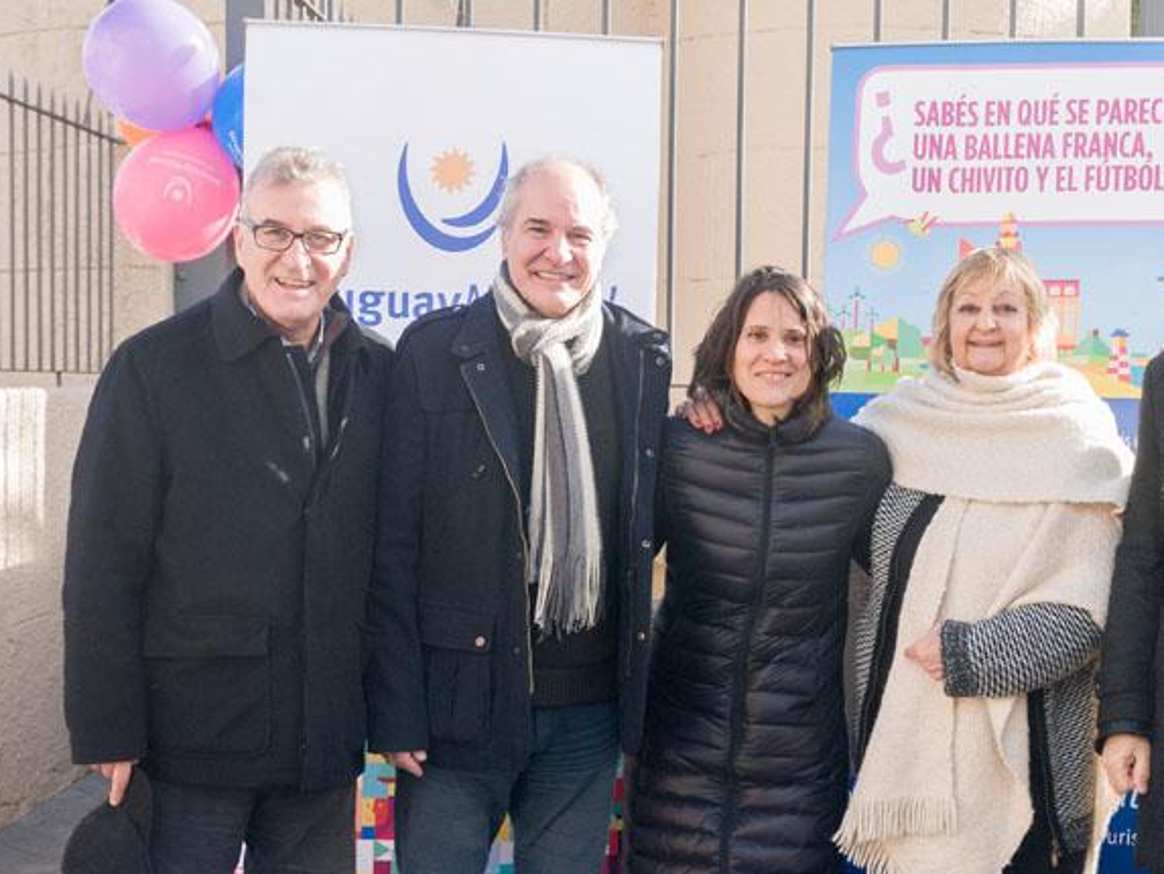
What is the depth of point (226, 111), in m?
5.832
